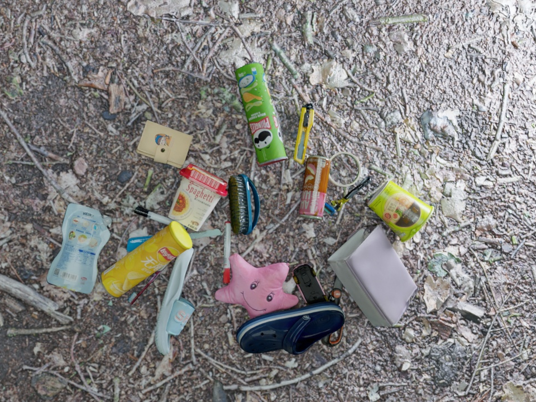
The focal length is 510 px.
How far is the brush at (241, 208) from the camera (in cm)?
120.2
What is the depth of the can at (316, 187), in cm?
121.7
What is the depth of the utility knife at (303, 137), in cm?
124.0
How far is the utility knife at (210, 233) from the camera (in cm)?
119.8
